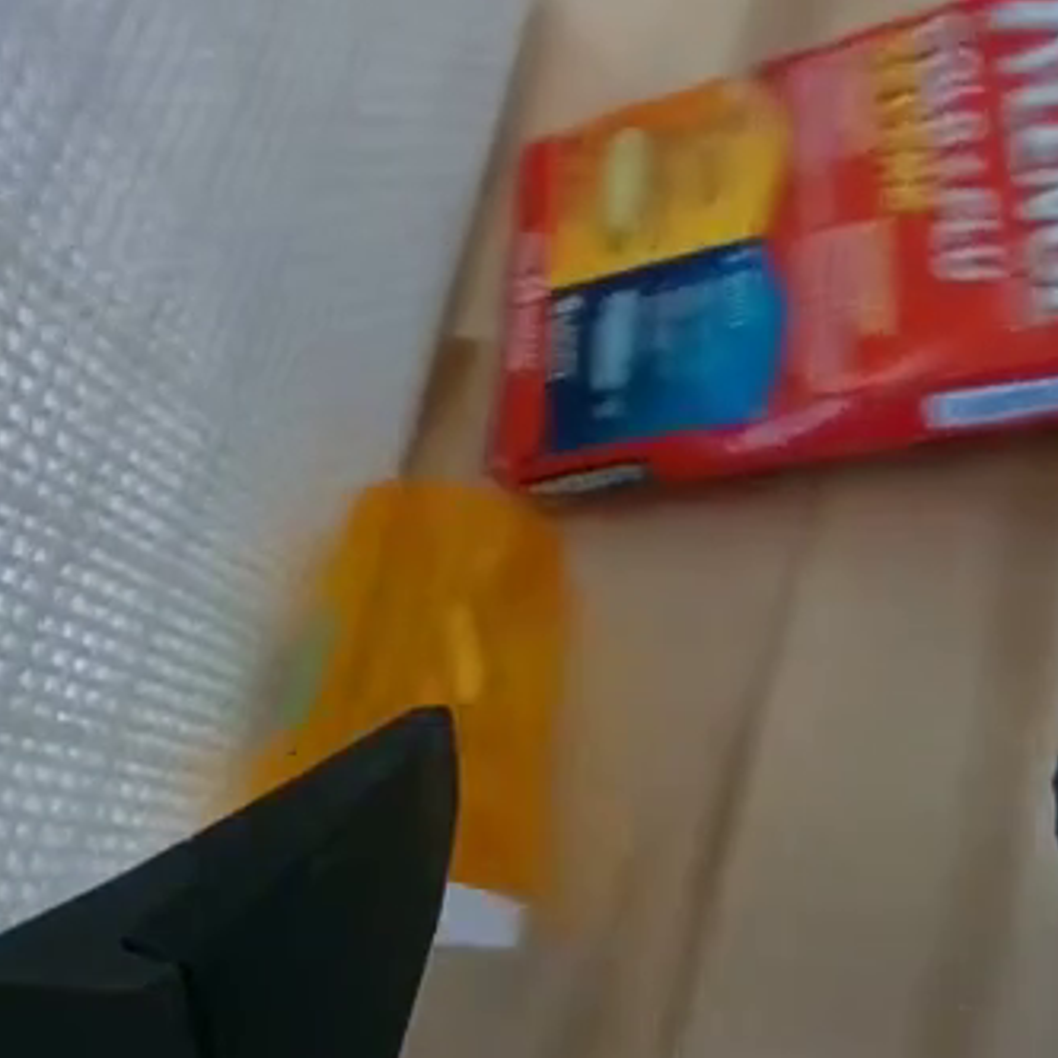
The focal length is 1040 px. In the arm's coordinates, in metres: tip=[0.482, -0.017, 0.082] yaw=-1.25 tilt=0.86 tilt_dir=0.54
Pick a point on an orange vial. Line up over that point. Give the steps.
Orange vial: at (470, 645)
Going straight down, the gripper lands at: (824, 879)
Offset right in the image ≈ -0.053 m
Offset up in the image ≈ 0.036 m
Image right, in the arm's axes = (cos(yaw), sin(yaw)) = (cos(-1.25), sin(-1.25)) = (0.315, -0.949)
Image up, in the arm's axes = (-sin(yaw), cos(yaw)) = (0.949, 0.315)
Move = offset right * image right + offset up * image up = -0.053 * (0.315, -0.949) + 0.036 * (0.949, 0.315) = (0.017, 0.062) m
Target = tip + move = (0.482, -0.017) + (0.017, 0.062) = (0.499, 0.045) m
Length of the move = sqrt(0.017^2 + 0.062^2) = 0.064 m
Lined up before moving (within 0.02 m)? 0.064 >= 0.02, so no
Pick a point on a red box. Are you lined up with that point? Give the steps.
Red box: at (913, 227)
Going straight down, the gripper lands at: (824, 879)
Offset right in the image ≈ 0.026 m
Offset up in the image ≈ 0.101 m
Image right, in the arm's axes = (cos(yaw), sin(yaw)) = (cos(-1.25), sin(-1.25)) = (0.315, -0.949)
Image up, in the arm's axes = (-sin(yaw), cos(yaw)) = (0.949, 0.315)
Move = offset right * image right + offset up * image up = 0.026 * (0.315, -0.949) + 0.101 * (0.949, 0.315) = (0.104, 0.007) m
Target = tip + move = (0.482, -0.017) + (0.104, 0.007) = (0.586, -0.010) m
Length of the move = sqrt(0.104^2 + 0.007^2) = 0.104 m
Lined up (within 0.02 m)? 0.104 >= 0.02, so no
